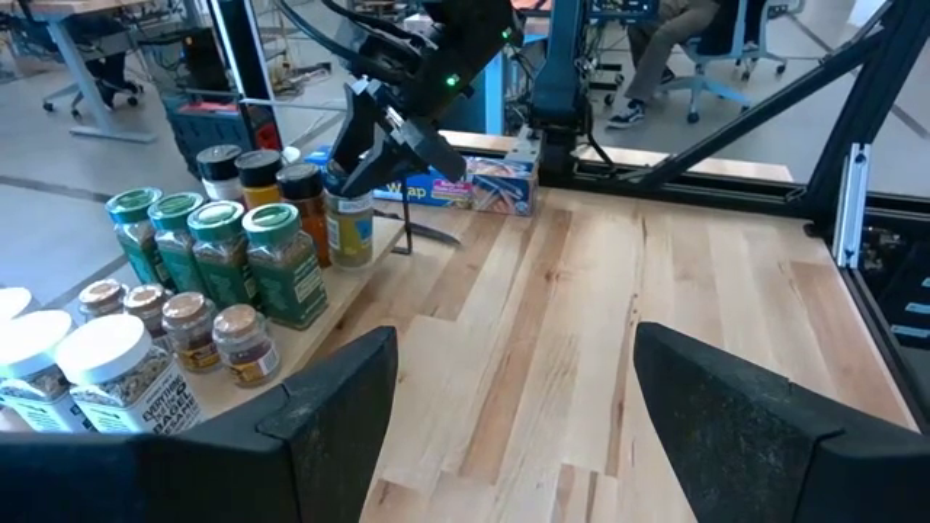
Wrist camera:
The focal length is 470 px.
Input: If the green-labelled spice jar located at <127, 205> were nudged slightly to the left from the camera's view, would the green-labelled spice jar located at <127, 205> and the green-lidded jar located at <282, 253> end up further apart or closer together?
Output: further apart
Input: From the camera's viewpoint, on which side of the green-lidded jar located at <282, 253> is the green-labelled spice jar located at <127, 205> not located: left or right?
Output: right
